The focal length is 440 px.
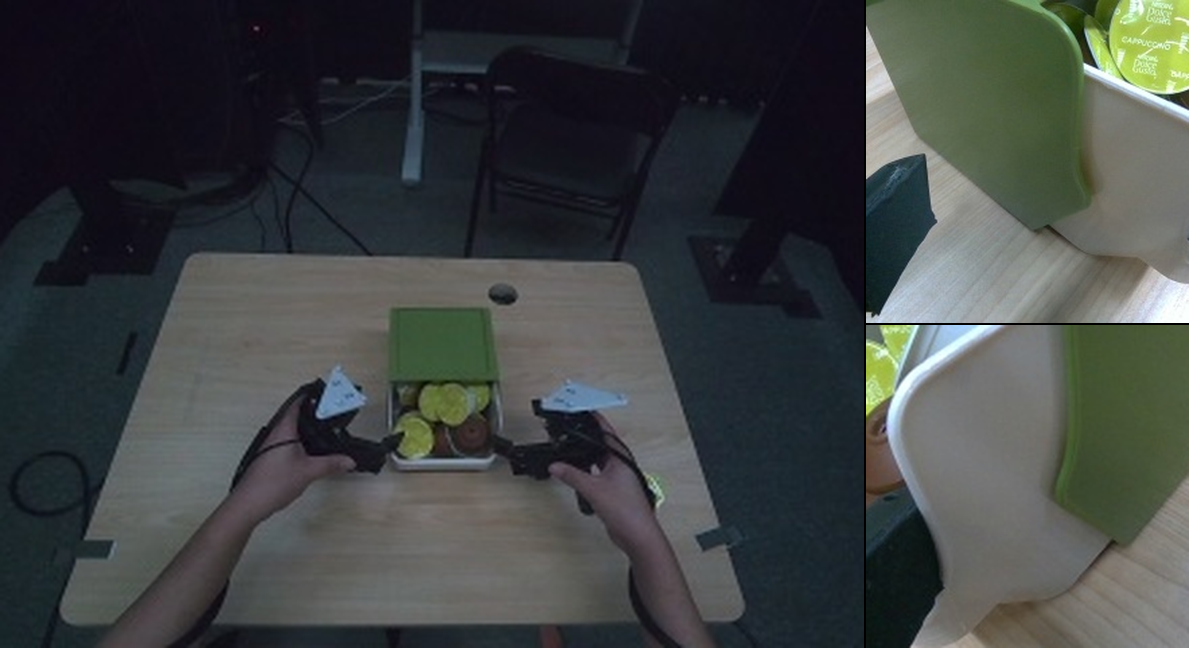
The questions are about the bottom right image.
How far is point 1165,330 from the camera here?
11.1 cm

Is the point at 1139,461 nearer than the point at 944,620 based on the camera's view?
No

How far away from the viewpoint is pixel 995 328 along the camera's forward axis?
0.07 m

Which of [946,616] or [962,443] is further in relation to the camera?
[946,616]

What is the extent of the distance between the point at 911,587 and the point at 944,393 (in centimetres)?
3.4

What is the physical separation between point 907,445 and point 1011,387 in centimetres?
2.0

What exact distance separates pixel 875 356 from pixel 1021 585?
0.363 ft

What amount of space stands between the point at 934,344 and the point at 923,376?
0.181 feet

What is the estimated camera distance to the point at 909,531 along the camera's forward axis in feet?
0.25

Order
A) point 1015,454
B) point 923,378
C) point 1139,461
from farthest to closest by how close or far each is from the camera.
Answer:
point 1139,461 > point 1015,454 > point 923,378

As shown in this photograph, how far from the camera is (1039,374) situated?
3.08 inches

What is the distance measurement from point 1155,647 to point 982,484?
0.329 ft

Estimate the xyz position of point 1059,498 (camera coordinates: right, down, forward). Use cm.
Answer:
(0.8, 0.3, 10.1)

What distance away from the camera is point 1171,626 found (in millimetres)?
152

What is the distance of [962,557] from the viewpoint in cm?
9.3

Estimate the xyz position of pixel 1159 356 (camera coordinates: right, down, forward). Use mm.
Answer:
(36, -35, 116)

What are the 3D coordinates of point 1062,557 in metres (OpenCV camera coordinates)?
(0.012, 0.023, 0.142)

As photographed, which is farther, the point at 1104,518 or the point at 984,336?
the point at 1104,518

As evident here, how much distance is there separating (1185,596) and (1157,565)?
0.052 ft

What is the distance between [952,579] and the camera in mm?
95

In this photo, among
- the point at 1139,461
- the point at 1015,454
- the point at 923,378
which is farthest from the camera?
the point at 1139,461

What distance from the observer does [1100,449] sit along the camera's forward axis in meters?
0.12

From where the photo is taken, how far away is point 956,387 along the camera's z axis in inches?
2.72
